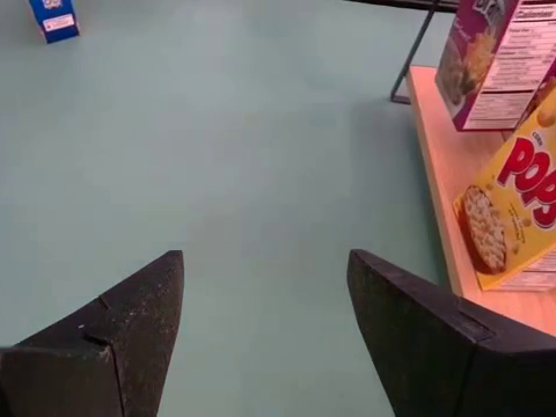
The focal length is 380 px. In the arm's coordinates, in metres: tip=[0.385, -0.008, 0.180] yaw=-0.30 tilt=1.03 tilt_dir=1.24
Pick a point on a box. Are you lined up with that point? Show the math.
Box: pixel (534, 206)
Where the gripper would land if lowered vertically: (245, 398)
Gap right in the picture ≈ 0.157 m
Gap up in the picture ≈ 0.077 m
Picture right, in the arm's axes = (cos(yaw), sin(yaw)) = (cos(-0.30), sin(-0.30)) = (0.955, -0.296)
Picture up, in the arm's axes = (-sin(yaw), cos(yaw)) = (0.296, 0.955)
Move = gap right * picture right + gap up * picture up = 0.157 * (0.955, -0.296) + 0.077 * (0.296, 0.955) = (0.173, 0.027) m
Goal = tip + move = (0.385, -0.008) + (0.173, 0.027) = (0.558, 0.019) m
Distance to move = sqrt(0.173^2 + 0.027^2) = 0.175 m
Lined up (within 0.02 m)? 0.175 >= 0.02, so no
